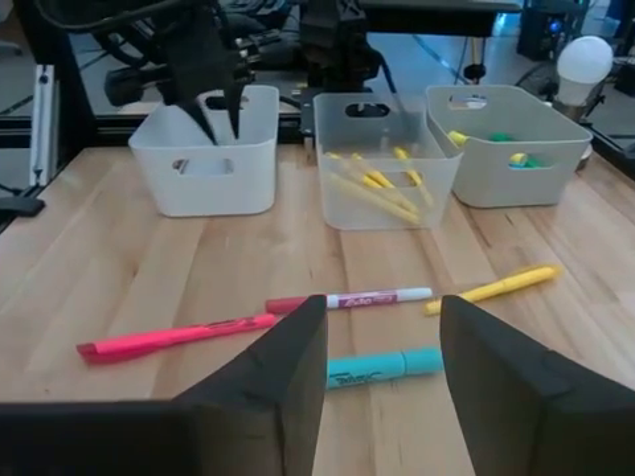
**In the actual world, the point at (15, 158) is how far from the point at (28, 181)?
1: 8cm
2: 4cm
3: 16cm**
1

**I'd like the distance from the camera to the point at (20, 172).
1: 83cm
2: 57cm**
2

**quick check: the point at (491, 378) or the point at (139, 373) closer to cam?
1: the point at (139, 373)
2: the point at (491, 378)**
2

**Which sits in front relative to the camera, the point at (119, 144) or the point at (552, 241)?
1: the point at (552, 241)
2: the point at (119, 144)**
1

**Find the depth of the point at (15, 158).
1: 60cm
2: 21cm
3: 36cm**
1

**Depth to the point at (28, 181), please.
1: 56cm
2: 22cm
3: 89cm
4: 35cm**
1

**How far apart, point to point, are the point at (139, 373) and the point at (552, 241)?
1: 38cm
2: 18cm
3: 8cm**
1

